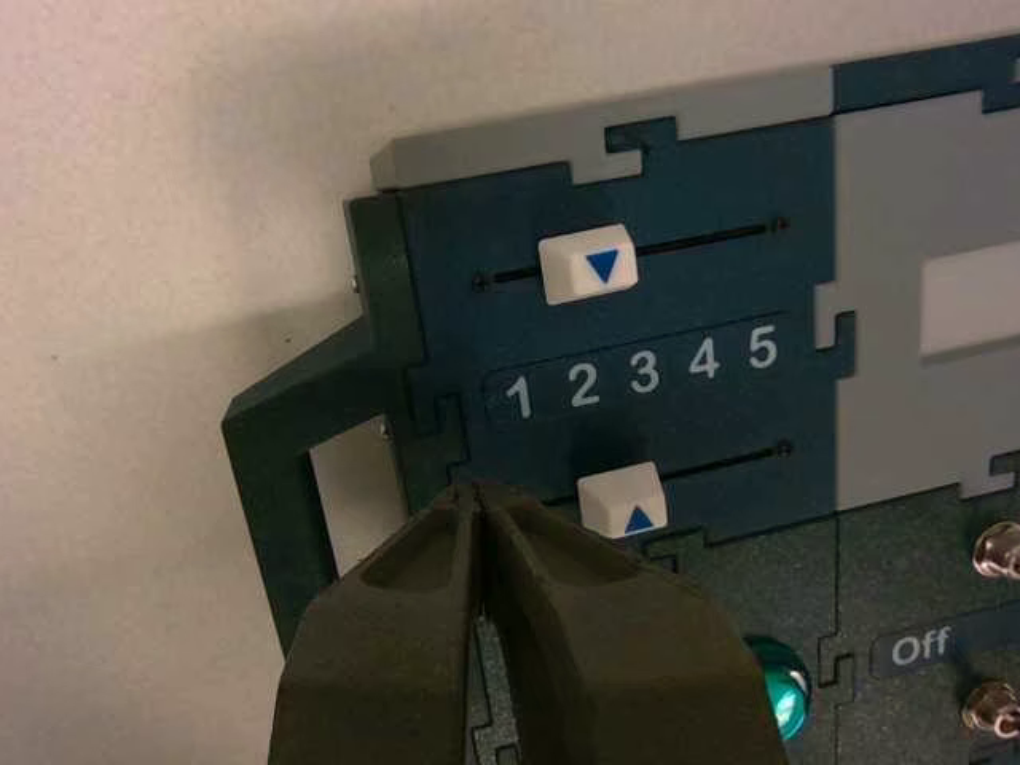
<question>I need the width of the bottom slider.</question>
<answer>Around 0.8 inches, I'd say.</answer>
<question>What's the camera's distance to the bottom slider?</question>
<answer>Looks like 6.1 inches.</answer>
